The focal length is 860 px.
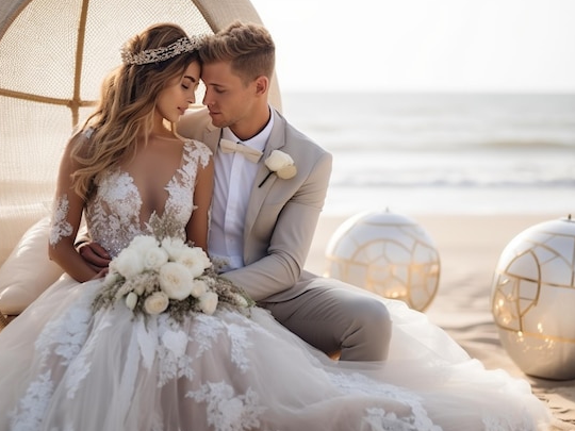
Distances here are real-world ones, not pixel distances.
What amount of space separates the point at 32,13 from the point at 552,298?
2.66 m

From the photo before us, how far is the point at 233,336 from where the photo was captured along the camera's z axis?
260 cm

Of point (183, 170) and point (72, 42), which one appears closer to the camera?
point (183, 170)

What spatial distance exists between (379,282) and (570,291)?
94 cm

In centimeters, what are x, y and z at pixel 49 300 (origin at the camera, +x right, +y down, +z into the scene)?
(-81, 29, 290)

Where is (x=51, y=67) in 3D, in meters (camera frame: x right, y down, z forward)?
(-1.15, -0.72, 4.15)

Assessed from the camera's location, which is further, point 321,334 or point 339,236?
point 339,236

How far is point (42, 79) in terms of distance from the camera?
13.5 feet

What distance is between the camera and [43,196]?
4.09 m

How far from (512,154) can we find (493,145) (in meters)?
1.29

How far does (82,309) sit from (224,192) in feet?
2.97

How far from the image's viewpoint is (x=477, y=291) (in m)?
6.03

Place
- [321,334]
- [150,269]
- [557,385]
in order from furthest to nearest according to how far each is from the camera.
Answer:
[557,385], [321,334], [150,269]

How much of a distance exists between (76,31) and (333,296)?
2.00 metres

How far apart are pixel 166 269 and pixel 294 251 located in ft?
2.73

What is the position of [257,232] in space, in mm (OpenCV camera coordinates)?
(-119, 67, 3353)

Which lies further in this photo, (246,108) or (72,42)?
(72,42)

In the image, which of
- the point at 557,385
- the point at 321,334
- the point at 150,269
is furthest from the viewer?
the point at 557,385

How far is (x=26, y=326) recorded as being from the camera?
2.77m

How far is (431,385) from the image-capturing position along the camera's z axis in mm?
2884

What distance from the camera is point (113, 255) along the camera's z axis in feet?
10.3

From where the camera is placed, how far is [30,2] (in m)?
3.66

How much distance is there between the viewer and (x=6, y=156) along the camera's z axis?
3898 mm
